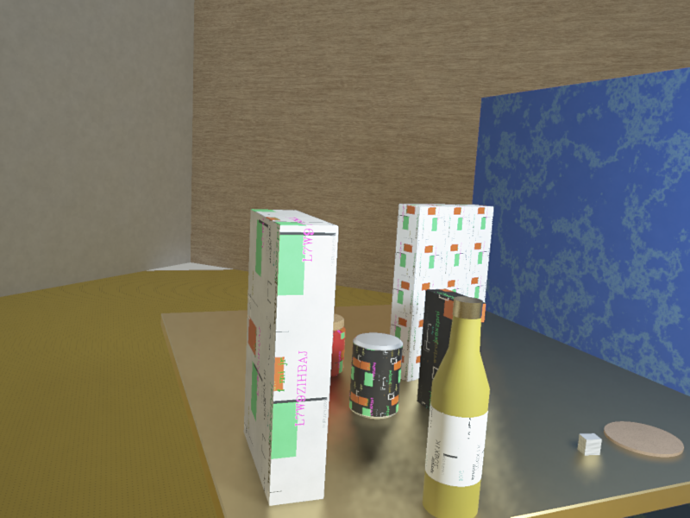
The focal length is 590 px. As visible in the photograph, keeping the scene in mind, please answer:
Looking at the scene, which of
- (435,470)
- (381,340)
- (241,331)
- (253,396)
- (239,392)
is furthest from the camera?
(241,331)

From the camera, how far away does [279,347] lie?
60.0cm

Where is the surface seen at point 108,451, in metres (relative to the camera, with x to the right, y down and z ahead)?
(-0.800, 0.651, 1.994)

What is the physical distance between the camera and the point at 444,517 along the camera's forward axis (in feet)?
2.031

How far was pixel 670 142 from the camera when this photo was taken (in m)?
1.054

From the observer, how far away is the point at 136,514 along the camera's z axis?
165.6 centimetres

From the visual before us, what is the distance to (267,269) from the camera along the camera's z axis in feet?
2.094

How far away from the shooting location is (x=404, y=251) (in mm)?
1001

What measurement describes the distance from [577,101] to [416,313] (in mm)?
629

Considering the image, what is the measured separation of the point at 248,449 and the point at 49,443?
5.291ft

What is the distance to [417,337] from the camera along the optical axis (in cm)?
101.1

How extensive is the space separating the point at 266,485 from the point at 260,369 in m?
0.126

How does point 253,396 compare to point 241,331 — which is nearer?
point 253,396

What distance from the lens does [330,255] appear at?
60.1 centimetres

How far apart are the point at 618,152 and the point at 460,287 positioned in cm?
43.4

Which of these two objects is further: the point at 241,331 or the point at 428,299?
the point at 241,331

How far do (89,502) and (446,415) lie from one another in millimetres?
1486

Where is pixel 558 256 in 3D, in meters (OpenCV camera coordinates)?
(0.477, -0.005, 1.320)

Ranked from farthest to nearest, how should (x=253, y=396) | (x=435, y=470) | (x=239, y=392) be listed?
(x=239, y=392), (x=253, y=396), (x=435, y=470)

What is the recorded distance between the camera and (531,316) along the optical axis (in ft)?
4.610

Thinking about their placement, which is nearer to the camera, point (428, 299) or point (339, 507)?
point (339, 507)

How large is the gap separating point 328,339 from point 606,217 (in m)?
0.810

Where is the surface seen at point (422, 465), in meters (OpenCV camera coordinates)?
(0.096, 0.256, 0.730)
